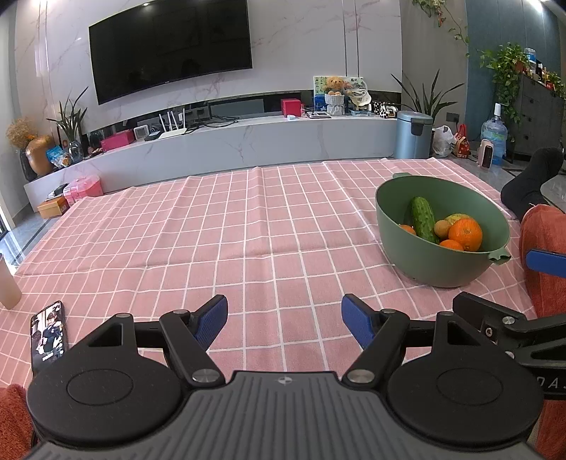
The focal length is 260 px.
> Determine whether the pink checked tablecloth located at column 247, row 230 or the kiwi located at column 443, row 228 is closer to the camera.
kiwi
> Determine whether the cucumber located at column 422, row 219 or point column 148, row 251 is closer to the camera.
cucumber located at column 422, row 219
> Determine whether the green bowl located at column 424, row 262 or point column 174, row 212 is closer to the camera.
green bowl located at column 424, row 262
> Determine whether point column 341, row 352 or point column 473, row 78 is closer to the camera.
point column 341, row 352
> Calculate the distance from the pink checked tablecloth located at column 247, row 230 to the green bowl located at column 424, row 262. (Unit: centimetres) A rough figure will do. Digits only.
27
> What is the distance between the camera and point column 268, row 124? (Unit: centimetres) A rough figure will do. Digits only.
163
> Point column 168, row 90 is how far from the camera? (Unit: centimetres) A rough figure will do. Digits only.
161
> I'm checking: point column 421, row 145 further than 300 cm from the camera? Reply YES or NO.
NO
